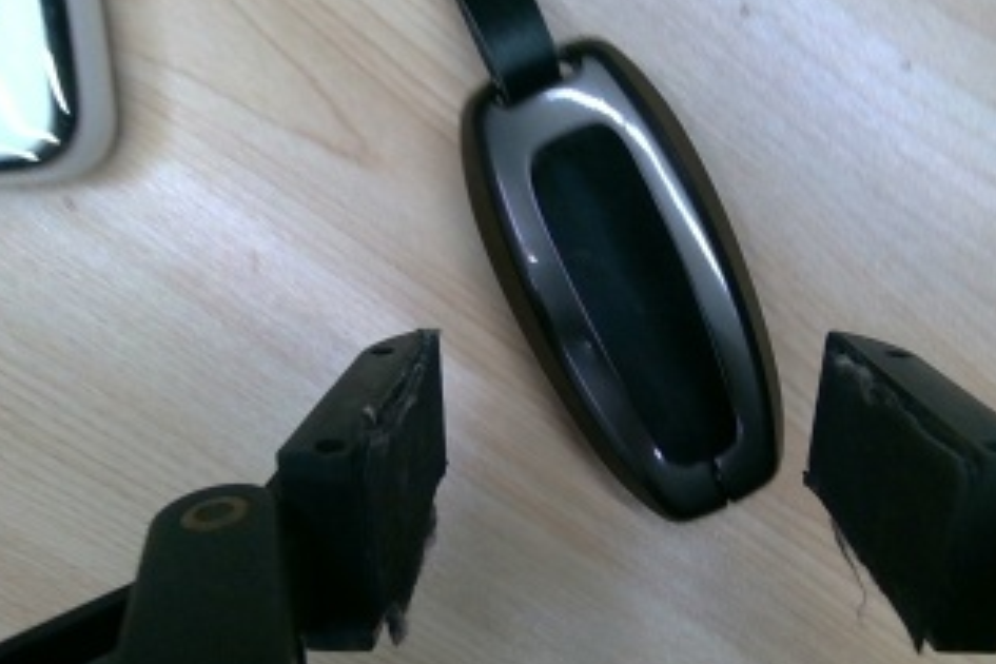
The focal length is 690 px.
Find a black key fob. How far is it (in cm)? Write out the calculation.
Position in the image: (611, 241)
Endpoints: (500, 280), (712, 189)
Size in the image = sqrt((712 - 500)^2 + (280 - 189)^2) = 231 px
Physical size: about 4.0 cm
Depth = focal length * physical size / size in the image = 690 * 4.0 / 231 = 11.9 cm
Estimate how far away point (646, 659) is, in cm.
15.0
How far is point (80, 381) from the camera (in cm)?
13.3
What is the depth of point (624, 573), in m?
0.146
